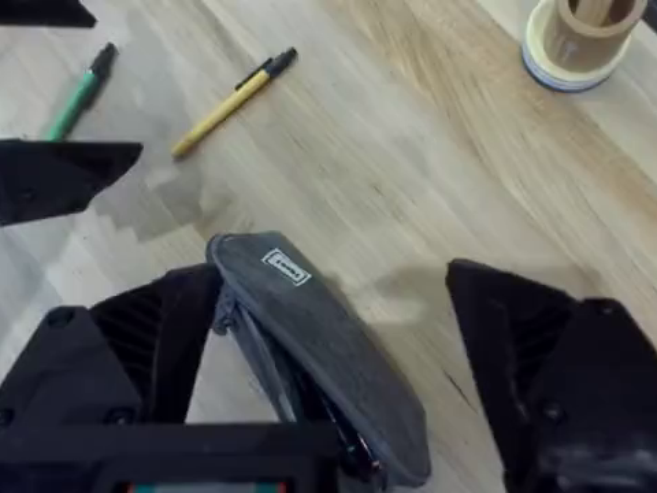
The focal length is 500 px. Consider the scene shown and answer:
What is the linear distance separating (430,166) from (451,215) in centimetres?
4.6

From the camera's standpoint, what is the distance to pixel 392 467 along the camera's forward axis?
34.1 centimetres

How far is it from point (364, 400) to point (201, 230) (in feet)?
0.699

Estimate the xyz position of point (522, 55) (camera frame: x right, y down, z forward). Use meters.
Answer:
(0.165, -0.163, 0.424)

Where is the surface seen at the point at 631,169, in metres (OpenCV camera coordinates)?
(0.246, -0.063, 0.405)

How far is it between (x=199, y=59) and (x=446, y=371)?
35.5 cm

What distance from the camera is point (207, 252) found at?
371mm

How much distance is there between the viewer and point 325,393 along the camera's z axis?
33.4cm

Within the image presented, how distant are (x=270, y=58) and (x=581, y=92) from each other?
0.876 feet

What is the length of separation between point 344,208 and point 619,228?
0.734 feet

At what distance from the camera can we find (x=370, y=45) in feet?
1.453

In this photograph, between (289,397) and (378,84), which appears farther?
(378,84)

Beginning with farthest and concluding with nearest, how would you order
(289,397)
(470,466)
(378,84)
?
(378,84), (470,466), (289,397)

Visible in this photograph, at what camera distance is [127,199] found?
460 mm

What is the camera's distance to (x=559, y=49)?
38.3 cm

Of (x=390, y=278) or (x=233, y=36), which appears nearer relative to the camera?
(x=390, y=278)

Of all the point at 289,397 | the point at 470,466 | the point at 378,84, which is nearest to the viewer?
the point at 289,397

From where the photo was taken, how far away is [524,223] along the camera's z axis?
41.2 cm

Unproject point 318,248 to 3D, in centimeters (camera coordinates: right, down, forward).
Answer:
(-0.9, 0.2, 43.3)

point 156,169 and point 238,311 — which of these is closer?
point 238,311

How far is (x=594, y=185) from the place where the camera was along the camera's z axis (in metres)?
0.408

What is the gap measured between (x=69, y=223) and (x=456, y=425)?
38.6 cm

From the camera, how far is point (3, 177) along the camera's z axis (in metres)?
0.279
